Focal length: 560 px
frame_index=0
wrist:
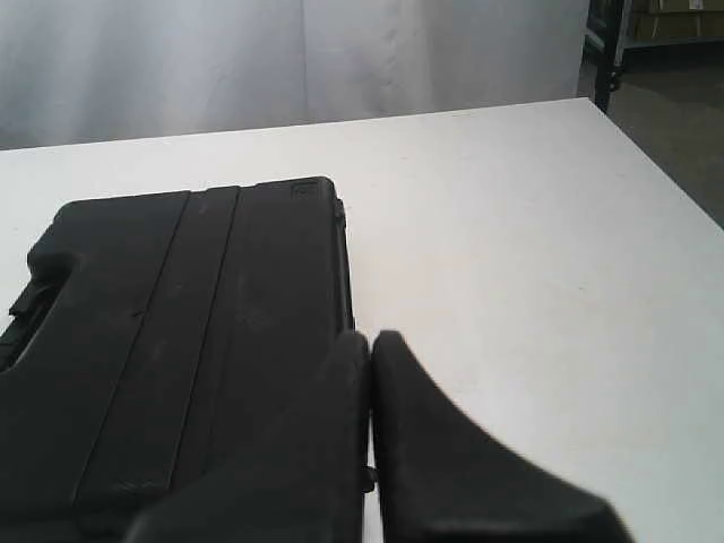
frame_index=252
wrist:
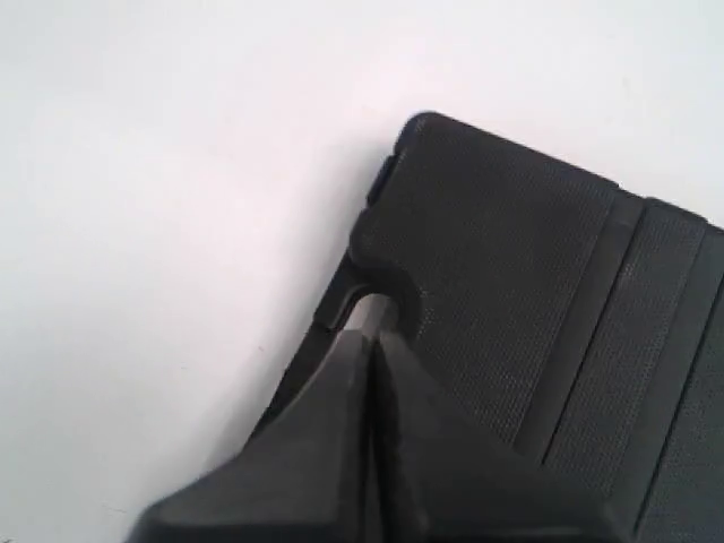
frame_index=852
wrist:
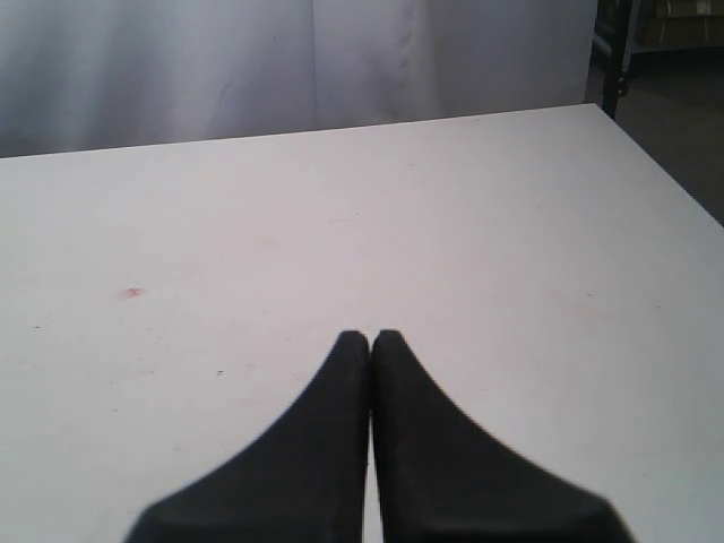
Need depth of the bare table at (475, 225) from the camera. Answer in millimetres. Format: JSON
{"answer_mm": 480}
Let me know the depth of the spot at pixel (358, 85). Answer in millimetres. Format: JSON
{"answer_mm": 711}
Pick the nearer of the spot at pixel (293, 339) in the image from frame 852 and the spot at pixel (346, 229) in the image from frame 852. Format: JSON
{"answer": "spot at pixel (293, 339) in the image from frame 852"}
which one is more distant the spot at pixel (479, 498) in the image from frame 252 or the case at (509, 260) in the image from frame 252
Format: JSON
{"answer": "case at (509, 260) in the image from frame 252"}
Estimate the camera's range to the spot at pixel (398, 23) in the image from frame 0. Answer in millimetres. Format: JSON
{"answer_mm": 676}
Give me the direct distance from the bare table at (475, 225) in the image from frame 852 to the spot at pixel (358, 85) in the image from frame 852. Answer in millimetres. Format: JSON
{"answer_mm": 315}
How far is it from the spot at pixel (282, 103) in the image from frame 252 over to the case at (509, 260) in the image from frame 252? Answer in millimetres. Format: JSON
{"answer_mm": 157}
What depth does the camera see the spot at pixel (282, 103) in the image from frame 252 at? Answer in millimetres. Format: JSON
{"answer_mm": 311}
